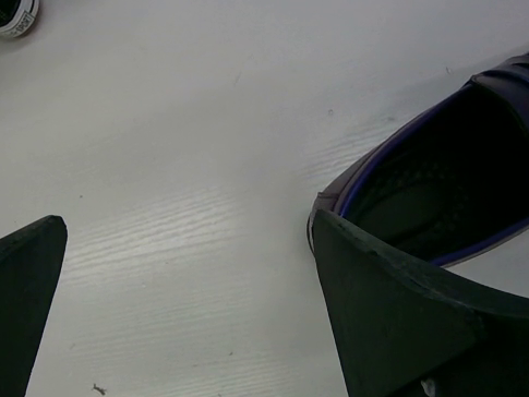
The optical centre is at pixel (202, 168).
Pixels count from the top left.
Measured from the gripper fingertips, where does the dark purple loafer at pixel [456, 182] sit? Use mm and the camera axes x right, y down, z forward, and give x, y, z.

173, -10, 134

